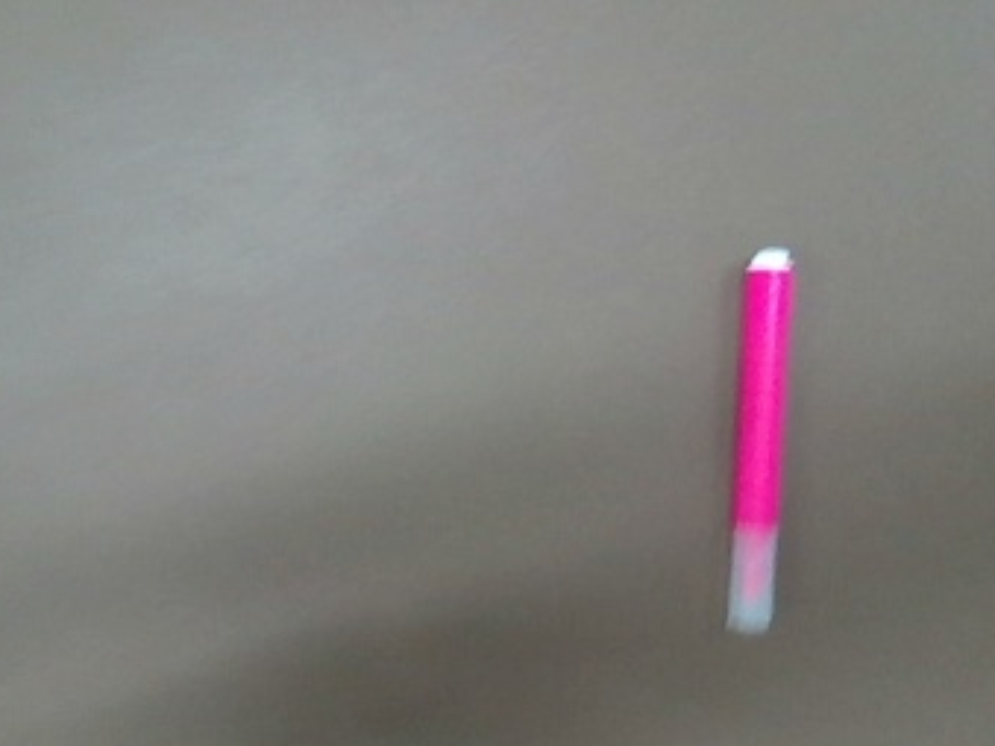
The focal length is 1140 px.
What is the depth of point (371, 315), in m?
0.381
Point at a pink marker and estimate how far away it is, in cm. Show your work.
Pixel: (770, 274)
Endpoints: (746, 632), (772, 251)
Size in pixels = sqrt((772 - 746)^2 + (632 - 251)^2) = 382 px
Actual size: about 13.5 cm
Depth = focal length * actual size / size in pixels = 1140 * 13.5 / 382 = 40.3 cm
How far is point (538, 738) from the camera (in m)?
0.405
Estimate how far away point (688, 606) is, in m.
0.405
